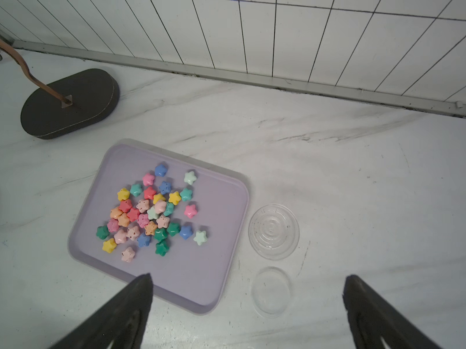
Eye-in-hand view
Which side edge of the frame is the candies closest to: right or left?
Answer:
left
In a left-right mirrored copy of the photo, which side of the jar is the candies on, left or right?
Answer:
right
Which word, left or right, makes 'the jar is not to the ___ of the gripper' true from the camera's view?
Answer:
left
